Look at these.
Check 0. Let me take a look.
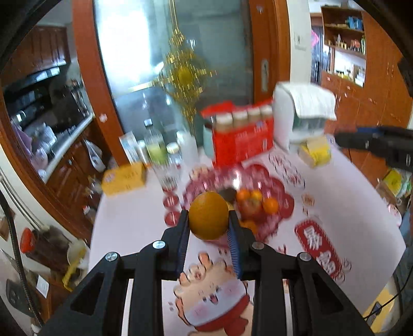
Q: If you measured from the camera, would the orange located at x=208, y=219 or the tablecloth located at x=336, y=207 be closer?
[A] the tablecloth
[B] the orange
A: [B] the orange
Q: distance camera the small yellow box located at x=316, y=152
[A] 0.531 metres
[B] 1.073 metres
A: [A] 0.531 metres
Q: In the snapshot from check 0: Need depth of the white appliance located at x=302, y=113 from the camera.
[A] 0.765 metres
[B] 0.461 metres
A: [B] 0.461 metres
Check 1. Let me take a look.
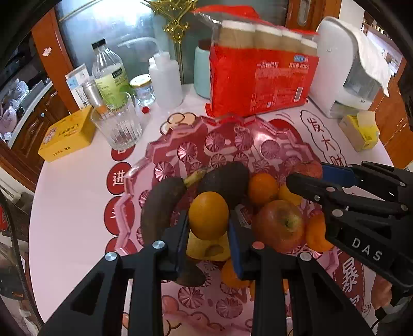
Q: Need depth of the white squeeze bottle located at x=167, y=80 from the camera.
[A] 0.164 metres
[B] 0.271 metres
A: [B] 0.271 metres
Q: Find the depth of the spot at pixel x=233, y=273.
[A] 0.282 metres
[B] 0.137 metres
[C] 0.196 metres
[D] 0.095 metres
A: [B] 0.137 metres
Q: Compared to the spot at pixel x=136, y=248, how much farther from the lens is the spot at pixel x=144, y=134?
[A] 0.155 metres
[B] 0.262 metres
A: [A] 0.155 metres
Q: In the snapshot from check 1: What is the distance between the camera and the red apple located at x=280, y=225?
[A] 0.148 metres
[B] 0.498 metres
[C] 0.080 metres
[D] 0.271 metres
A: [A] 0.148 metres
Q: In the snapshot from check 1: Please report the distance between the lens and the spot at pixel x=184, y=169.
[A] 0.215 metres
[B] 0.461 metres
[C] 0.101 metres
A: [A] 0.215 metres
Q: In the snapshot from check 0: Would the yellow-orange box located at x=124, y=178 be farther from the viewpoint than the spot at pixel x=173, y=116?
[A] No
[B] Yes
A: [A] No
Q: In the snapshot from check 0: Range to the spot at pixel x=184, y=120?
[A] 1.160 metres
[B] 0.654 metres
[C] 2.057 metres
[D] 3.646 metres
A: [B] 0.654 metres
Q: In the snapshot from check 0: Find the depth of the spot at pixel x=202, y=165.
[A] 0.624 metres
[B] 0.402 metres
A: [A] 0.624 metres
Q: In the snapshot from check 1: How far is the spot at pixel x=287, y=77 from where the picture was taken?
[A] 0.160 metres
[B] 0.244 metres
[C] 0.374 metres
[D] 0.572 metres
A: [B] 0.244 metres
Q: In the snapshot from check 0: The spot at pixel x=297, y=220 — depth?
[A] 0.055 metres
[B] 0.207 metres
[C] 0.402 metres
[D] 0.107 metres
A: [C] 0.402 metres
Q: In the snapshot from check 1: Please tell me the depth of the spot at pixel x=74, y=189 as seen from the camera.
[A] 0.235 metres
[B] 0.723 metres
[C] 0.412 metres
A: [A] 0.235 metres
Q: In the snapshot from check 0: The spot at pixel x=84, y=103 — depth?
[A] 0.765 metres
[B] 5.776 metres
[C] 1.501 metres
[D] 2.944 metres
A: [C] 1.501 metres
